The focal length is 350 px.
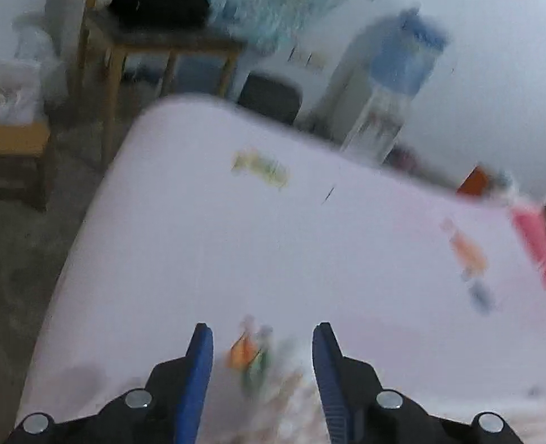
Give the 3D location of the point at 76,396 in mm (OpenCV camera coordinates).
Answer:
(-96, 84, 134)

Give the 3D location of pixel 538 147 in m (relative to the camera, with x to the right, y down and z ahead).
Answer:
(1.554, -0.473, 1.562)

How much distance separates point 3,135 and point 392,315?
812 mm

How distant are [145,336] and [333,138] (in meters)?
1.45

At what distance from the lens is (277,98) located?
1191 millimetres

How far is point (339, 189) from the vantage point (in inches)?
13.99

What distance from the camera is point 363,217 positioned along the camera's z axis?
0.34 m

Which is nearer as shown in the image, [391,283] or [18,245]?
[391,283]

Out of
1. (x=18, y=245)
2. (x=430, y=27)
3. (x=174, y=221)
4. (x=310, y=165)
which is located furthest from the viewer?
(x=430, y=27)

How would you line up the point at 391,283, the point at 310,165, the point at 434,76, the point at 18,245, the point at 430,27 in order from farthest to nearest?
the point at 434,76, the point at 430,27, the point at 18,245, the point at 310,165, the point at 391,283

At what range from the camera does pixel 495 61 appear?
126.0 cm

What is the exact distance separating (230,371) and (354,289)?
5.07 inches

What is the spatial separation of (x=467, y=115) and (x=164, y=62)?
1.41m

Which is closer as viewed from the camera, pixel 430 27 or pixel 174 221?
pixel 174 221

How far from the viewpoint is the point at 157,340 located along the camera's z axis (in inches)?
6.74

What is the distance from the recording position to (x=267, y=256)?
9.75 inches

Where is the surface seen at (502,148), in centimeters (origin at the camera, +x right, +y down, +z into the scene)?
(126.6, -43.1, 159.0)

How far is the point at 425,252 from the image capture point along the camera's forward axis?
0.35m

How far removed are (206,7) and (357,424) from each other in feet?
3.26

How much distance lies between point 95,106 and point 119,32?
492mm

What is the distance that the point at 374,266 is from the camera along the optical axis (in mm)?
293

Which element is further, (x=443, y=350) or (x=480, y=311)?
(x=480, y=311)

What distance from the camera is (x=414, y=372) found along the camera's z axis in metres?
0.23
